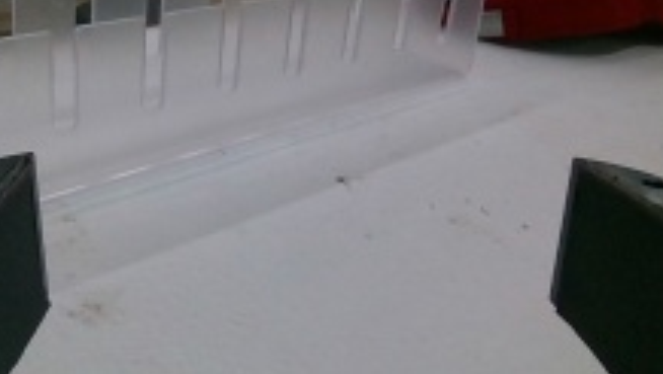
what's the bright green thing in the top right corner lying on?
the thing in the top right corner is red, not green, and it's on the white surface.
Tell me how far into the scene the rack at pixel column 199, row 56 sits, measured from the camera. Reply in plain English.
Maybe 27.4 centimeters.
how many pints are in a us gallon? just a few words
8 pints
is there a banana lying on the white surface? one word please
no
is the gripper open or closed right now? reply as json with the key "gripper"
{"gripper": "open"}
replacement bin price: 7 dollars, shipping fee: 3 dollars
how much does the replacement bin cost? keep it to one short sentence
the replacement bin costs 7 dollars.
